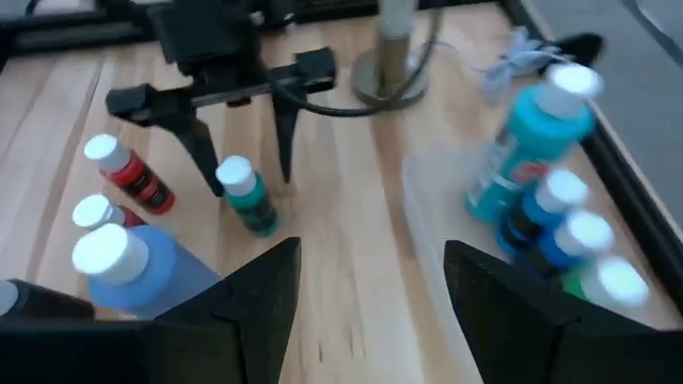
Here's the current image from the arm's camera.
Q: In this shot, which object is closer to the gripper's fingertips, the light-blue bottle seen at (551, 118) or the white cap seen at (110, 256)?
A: the white cap
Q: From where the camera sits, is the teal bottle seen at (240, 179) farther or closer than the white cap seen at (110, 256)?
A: farther
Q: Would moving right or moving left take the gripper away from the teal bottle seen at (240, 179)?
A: right
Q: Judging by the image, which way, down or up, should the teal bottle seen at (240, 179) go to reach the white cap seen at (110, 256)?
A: down
